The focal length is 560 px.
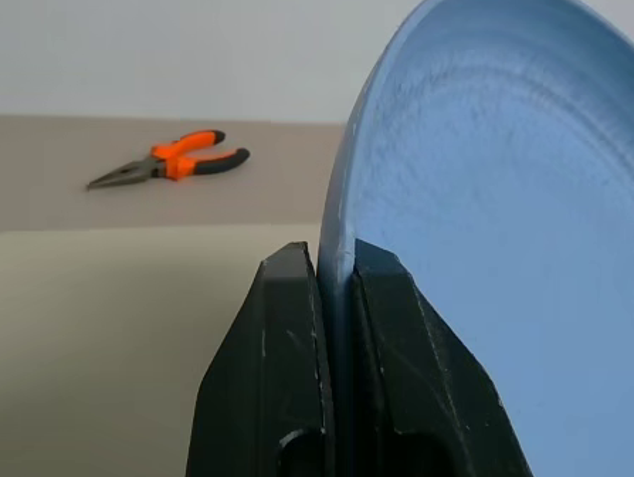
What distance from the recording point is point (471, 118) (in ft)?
0.516

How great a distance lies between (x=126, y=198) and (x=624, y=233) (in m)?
0.353

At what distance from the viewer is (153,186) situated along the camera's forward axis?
463 mm

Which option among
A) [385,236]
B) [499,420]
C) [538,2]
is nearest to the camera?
[499,420]

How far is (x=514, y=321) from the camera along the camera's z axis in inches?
5.87

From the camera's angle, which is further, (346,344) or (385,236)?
(385,236)

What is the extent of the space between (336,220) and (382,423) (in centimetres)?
3.3

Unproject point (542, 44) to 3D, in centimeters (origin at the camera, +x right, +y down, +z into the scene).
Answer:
(6.9, -6.0, 17.5)

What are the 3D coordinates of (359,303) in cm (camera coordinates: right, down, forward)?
(0.6, 0.9, 7.6)

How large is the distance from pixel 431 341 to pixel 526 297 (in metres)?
0.095

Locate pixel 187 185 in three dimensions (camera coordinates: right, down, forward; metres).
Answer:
(-0.111, -0.046, 0.475)

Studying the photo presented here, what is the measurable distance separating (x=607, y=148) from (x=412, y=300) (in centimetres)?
15.5

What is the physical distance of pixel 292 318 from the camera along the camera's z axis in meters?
0.072

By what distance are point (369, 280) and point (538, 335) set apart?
94 mm

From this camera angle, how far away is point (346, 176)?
8.9 centimetres

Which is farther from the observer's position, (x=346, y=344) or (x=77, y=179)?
(x=77, y=179)

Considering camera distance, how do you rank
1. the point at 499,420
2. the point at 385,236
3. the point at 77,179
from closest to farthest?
1. the point at 499,420
2. the point at 385,236
3. the point at 77,179

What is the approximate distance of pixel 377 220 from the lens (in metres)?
0.124

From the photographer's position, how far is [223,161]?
1.653 ft

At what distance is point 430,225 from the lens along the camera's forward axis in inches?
5.36

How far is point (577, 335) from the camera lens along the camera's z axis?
0.168 meters

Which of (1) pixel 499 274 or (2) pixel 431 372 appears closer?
(2) pixel 431 372

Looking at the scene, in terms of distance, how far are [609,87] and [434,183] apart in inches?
3.64
